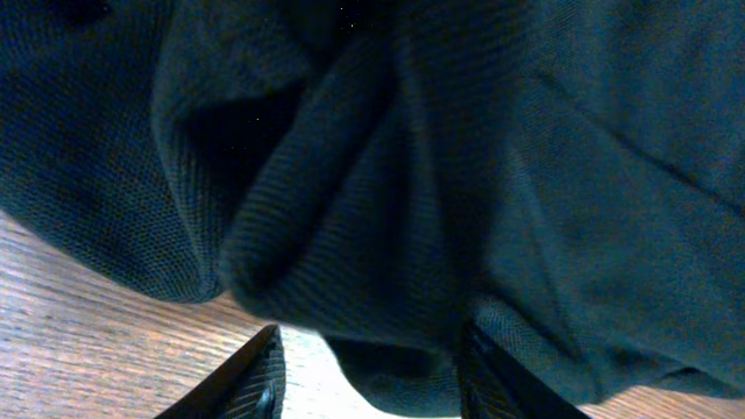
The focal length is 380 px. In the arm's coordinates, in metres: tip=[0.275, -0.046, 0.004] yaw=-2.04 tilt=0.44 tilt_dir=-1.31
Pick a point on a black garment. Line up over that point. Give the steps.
Black garment: at (420, 170)
Spot straight below the gripper: (370, 343)
Error right in the image ≈ 0.017 m
Error up in the image ≈ 0.042 m
Image right, in the arm's axes = (cos(yaw), sin(yaw)) = (cos(-2.04), sin(-2.04)) = (-0.452, -0.892)
Image up, in the arm's axes = (-sin(yaw), cos(yaw)) = (0.892, -0.452)
Move = error right · image right + error up · image up = 0.017 · (-0.452, -0.892) + 0.042 · (0.892, -0.452) = (0.030, -0.034) m
Goal = tip + move = (0.275, -0.046) + (0.030, -0.034) = (0.305, -0.080) m
Distance to move = √(0.030² + (-0.034)²) = 0.045 m
Lined up to begin with (within 0.02 m)? 0.045 ≥ 0.02, so no
